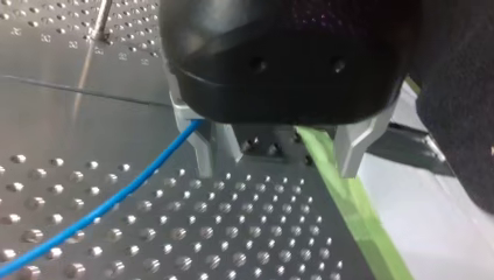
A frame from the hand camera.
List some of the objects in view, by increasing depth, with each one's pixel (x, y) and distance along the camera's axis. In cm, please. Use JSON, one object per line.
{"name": "green tape strip", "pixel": [383, 259], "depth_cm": 31.2}
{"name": "metal rod", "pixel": [98, 33], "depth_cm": 31.3}

